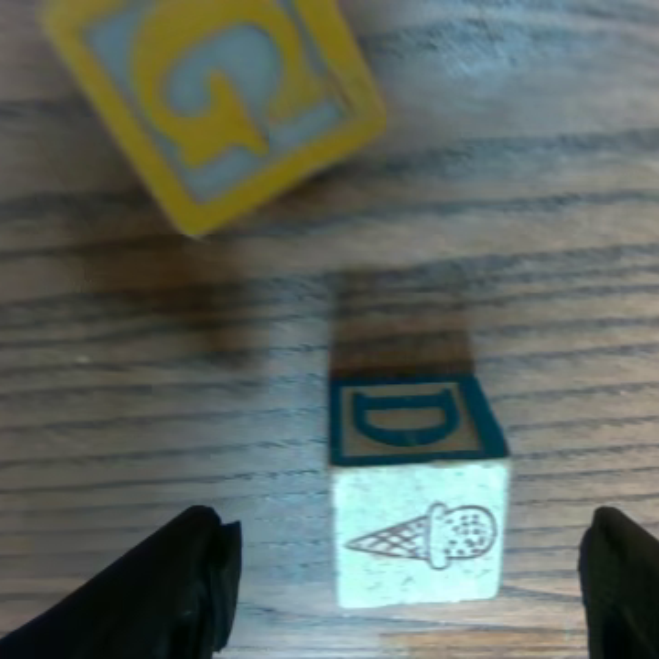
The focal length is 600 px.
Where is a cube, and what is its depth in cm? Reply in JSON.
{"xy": [416, 438], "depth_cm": 9.8}
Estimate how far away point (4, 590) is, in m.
0.132
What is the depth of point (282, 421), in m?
0.121
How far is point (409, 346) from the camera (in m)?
0.117
